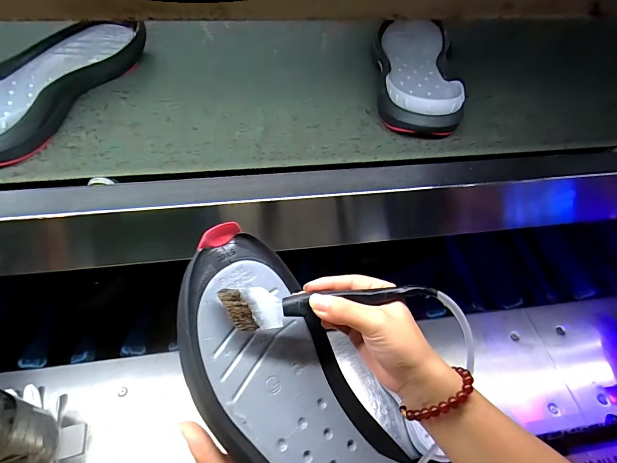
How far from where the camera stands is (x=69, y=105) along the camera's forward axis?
452 millimetres

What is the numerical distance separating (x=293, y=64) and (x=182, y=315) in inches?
17.93

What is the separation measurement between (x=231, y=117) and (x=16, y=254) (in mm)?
399

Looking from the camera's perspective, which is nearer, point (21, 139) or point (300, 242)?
point (21, 139)

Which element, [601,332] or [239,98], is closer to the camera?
[239,98]

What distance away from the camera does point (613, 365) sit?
2.369 feet

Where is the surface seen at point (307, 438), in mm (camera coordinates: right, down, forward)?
(-1, 170, 292)

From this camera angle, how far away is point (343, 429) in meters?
0.305

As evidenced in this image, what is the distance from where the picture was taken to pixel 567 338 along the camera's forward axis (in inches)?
29.12

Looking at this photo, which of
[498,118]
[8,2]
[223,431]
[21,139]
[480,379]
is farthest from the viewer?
[480,379]

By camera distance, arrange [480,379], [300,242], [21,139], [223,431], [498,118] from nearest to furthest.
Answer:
[223,431] < [21,139] < [498,118] < [480,379] < [300,242]

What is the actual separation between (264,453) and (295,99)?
17.06 inches

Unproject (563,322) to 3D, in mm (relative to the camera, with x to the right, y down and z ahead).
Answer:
(552, 196, 768)

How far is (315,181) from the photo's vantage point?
0.394 metres

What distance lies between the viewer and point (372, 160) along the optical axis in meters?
0.428

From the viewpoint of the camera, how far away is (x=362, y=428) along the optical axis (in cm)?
30.8

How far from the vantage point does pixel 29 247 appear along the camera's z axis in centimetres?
55.5

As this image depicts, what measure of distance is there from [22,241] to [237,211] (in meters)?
0.379

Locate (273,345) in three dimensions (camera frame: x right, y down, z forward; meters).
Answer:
(-0.032, 0.102, 0.318)

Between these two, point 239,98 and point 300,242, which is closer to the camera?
point 239,98

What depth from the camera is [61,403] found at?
2.017 ft

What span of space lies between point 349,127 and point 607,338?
73.1 centimetres

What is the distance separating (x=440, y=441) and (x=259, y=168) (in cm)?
31.8
